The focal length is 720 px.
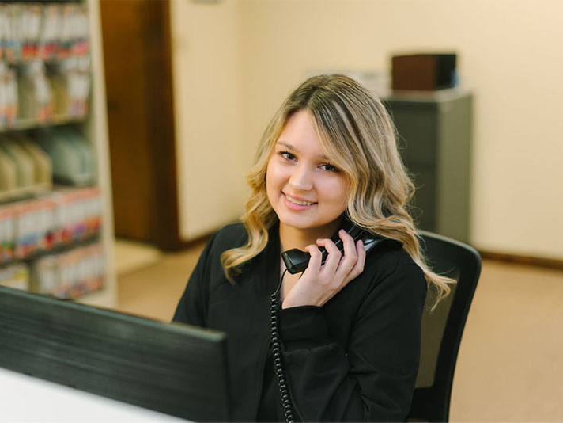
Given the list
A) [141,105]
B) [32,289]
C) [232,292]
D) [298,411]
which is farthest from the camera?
[141,105]

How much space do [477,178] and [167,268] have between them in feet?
6.36

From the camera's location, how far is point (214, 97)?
189 inches

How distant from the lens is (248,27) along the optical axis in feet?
16.1

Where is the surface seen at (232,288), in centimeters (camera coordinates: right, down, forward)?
(-10, 16, 151)

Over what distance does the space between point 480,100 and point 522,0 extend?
0.59 meters

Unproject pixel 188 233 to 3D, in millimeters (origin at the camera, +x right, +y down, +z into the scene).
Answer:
(-605, 142, 4716)

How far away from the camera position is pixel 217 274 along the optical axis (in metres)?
1.55

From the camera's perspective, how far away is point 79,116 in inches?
135

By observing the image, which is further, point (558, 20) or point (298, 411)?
point (558, 20)

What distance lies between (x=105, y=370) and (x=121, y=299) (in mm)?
3102

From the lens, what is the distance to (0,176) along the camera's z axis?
127 inches

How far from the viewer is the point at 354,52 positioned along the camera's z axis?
4.56 metres

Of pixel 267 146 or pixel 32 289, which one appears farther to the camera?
pixel 32 289

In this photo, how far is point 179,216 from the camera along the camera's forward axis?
15.2ft

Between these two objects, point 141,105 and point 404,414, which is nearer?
point 404,414

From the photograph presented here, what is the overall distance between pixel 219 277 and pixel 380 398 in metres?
0.45

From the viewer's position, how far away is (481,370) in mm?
3041

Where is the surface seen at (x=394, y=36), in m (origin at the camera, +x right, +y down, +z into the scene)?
(0.68, -1.06, 4.40)

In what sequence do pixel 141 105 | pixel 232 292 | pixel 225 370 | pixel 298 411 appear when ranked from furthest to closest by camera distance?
pixel 141 105, pixel 232 292, pixel 298 411, pixel 225 370

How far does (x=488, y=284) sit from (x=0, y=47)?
2.74m

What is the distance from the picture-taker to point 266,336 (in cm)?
141

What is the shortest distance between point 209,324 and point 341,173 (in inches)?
17.6
